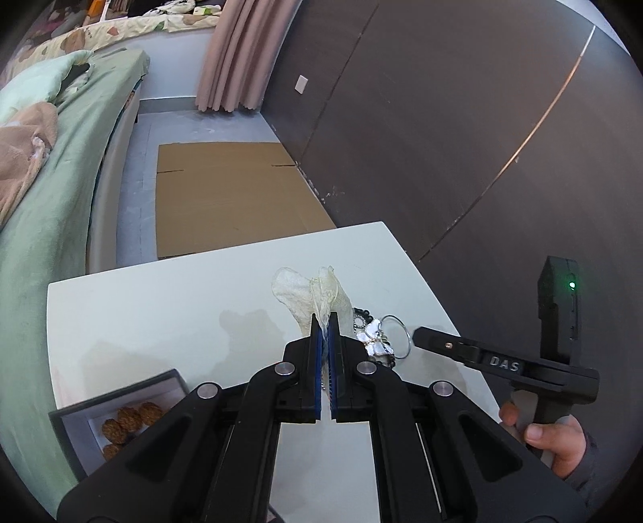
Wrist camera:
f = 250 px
> Need depth of the spot at pixel [268, 191] from the camera.
1010 mm.
> How far apart are the spot at pixel [396, 204] and the spot at pixel [420, 296] in real space, point to point?
524 mm.
> Depth estimate for the spot at pixel [339, 347], please.
91 mm.
